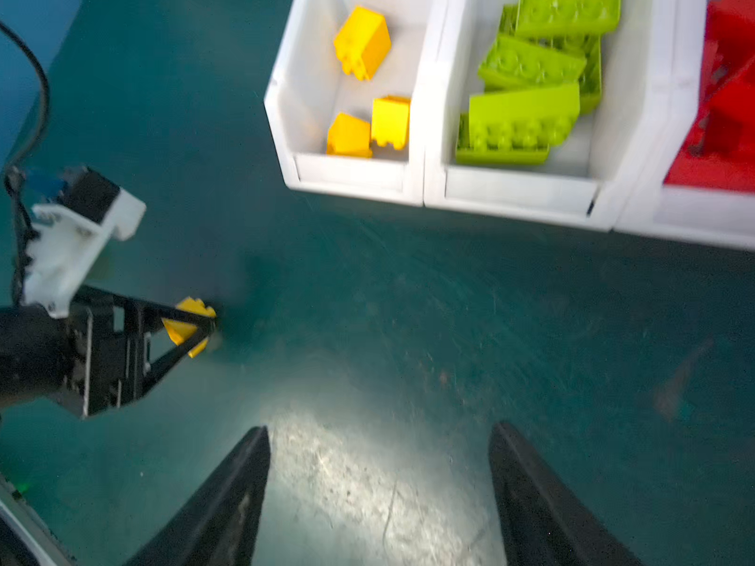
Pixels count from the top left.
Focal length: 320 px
How far ahead along the tool axis is the small yellow lego at (x=364, y=38) from the TCP? Roughly is fine.

266 mm.

how do i move the hand so it points straight at the small yellow lego at (x=364, y=38), left/right and up/down
Roughly is fine.

Left by 7 mm, up by 134 mm.

